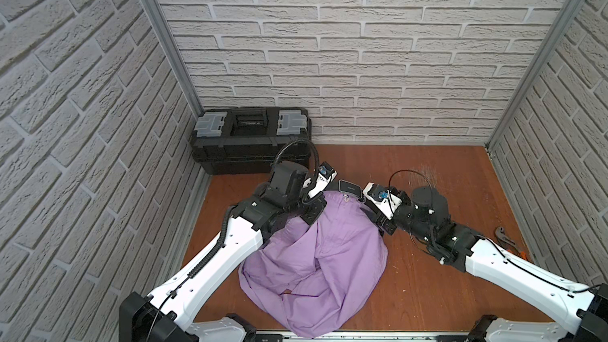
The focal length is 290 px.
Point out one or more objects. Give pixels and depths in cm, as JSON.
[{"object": "black plastic toolbox", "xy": [224, 141], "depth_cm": 99.8}]
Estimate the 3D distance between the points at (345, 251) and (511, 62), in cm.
84.0
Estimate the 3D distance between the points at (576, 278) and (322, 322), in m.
0.73
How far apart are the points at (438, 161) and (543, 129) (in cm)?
35.8
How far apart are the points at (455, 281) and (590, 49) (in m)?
0.74
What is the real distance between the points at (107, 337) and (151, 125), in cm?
56.1
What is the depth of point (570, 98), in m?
0.85
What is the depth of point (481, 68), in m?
1.01
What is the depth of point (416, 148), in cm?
122.5
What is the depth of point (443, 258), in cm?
57.1
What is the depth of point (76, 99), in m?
0.60
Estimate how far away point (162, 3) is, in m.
0.85
